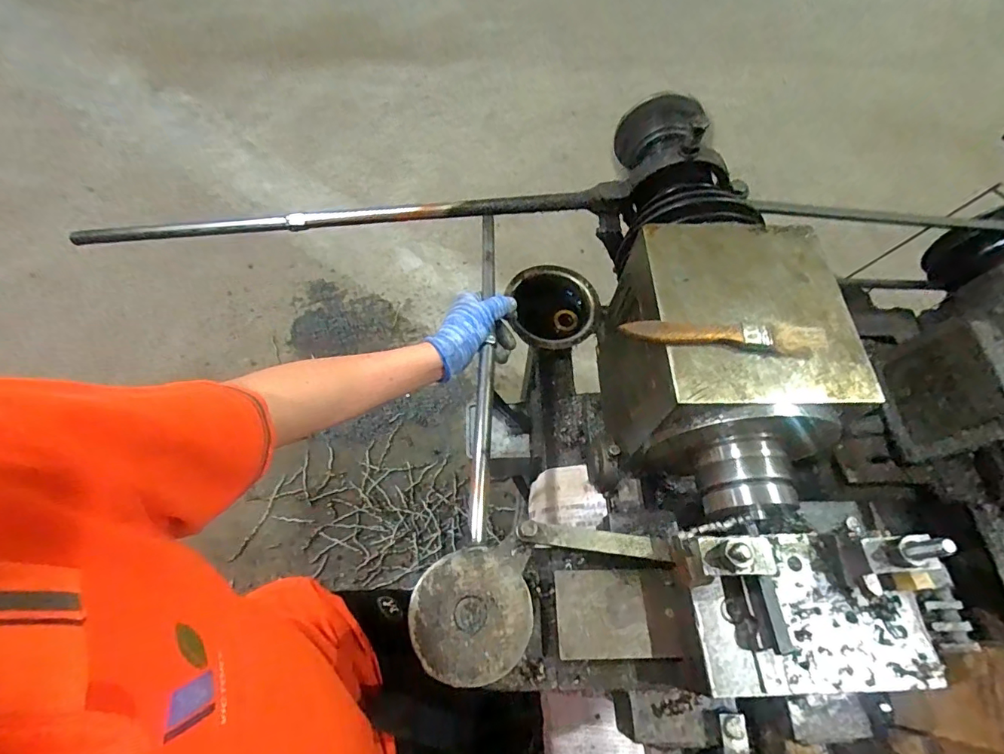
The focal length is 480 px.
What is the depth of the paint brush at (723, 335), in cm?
36.3
